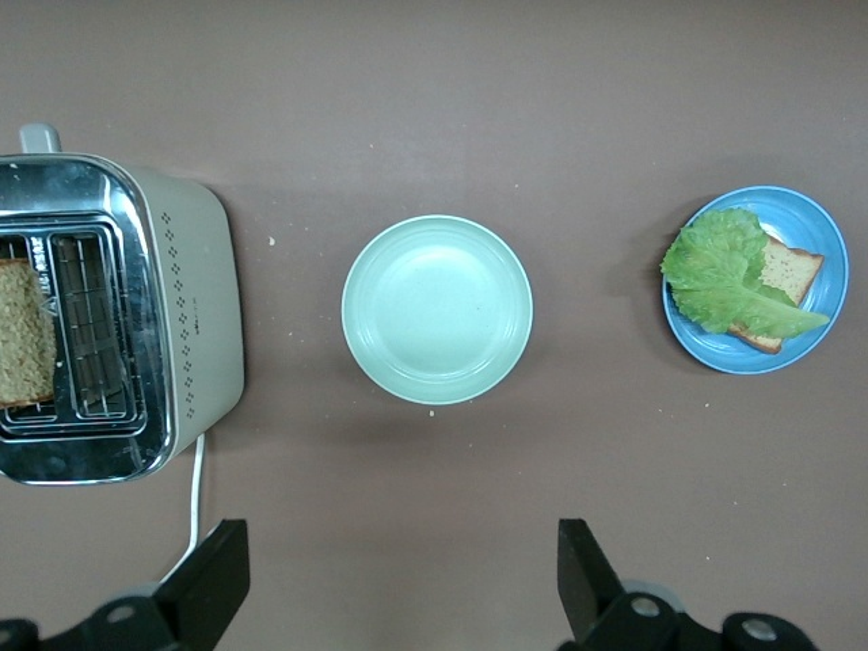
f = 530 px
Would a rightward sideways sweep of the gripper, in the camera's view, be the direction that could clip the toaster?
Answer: no
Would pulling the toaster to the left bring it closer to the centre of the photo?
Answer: no
